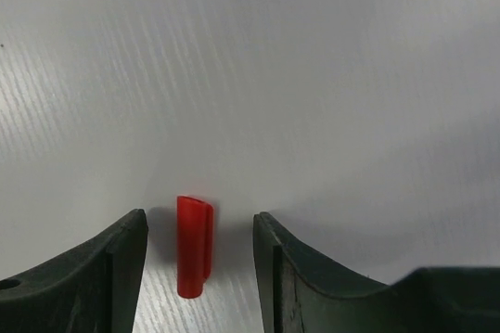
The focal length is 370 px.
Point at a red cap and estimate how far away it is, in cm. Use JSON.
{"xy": [194, 247], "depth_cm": 14.7}
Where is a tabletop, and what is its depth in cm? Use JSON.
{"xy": [327, 66], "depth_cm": 14.1}
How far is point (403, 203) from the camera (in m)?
0.15
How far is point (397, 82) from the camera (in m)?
0.14
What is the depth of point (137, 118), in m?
0.15
